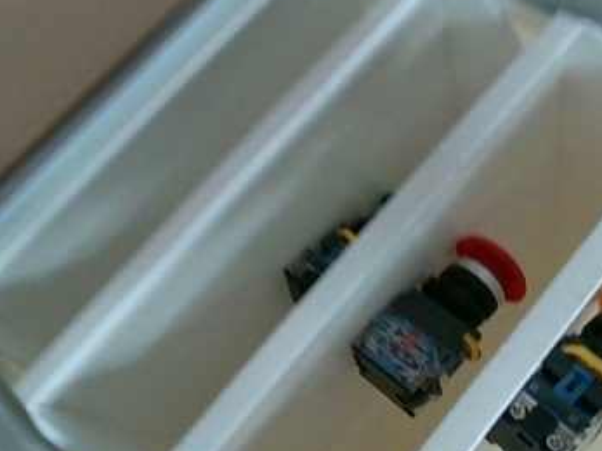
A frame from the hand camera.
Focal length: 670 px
whats closer to the camera pixel (151, 99) or the button at (592, 372) -> Comparing pixel (151, 99) with the button at (592, 372), the nearer to the camera is the button at (592, 372).
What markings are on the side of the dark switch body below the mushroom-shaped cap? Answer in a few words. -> Blurry pale, blue and reddish markings
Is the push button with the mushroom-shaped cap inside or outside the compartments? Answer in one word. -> Inside
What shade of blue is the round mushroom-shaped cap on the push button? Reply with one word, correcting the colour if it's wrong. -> Red
